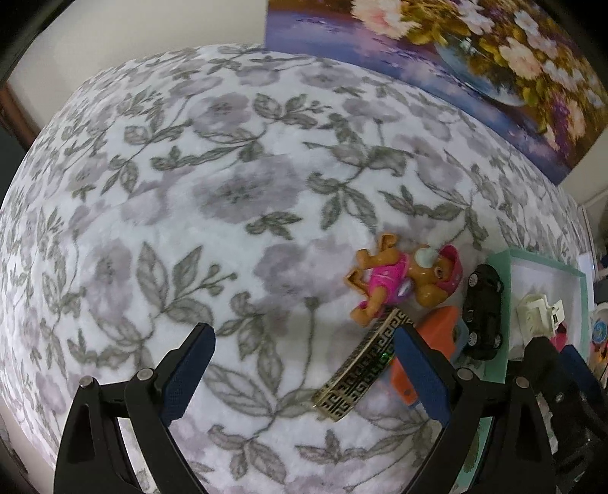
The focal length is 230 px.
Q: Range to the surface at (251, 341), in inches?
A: The surface at (251, 341) sits about 5.4 in away.
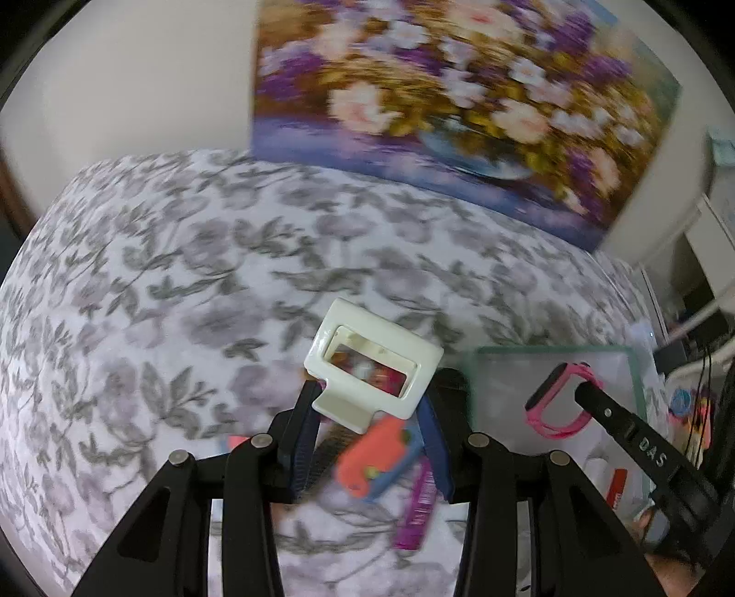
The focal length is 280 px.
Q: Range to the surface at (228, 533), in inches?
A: The surface at (228, 533) sits about 1.6 in away.
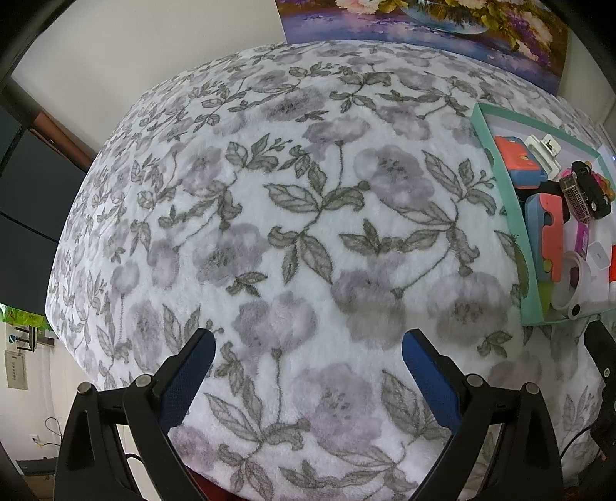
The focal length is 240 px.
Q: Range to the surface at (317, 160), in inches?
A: The surface at (317, 160) sits about 8.3 in away.
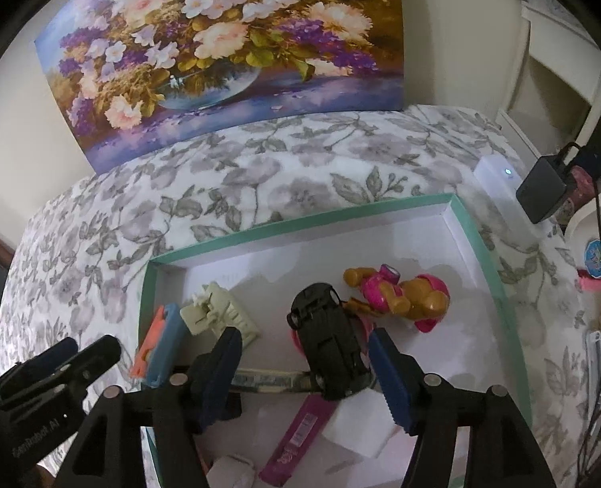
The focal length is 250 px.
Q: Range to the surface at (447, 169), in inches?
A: The surface at (447, 169) sits about 9.6 in away.
